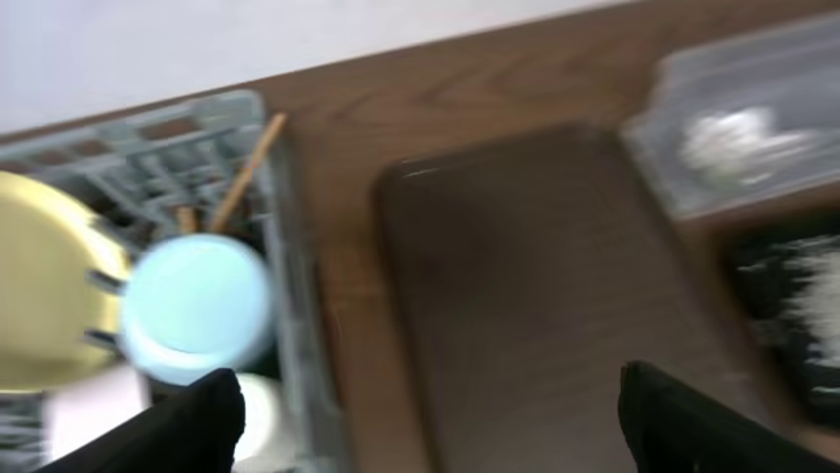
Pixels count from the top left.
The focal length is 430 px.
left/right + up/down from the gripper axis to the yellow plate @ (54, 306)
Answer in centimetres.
left by 32.1 cm, down by 14.3 cm
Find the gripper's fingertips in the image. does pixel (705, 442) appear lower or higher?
lower
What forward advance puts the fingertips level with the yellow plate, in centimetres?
23.1 cm
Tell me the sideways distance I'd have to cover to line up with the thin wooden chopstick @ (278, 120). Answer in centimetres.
left by 13.1 cm
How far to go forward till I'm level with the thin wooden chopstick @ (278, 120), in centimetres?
32.0 cm
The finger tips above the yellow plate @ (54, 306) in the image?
no
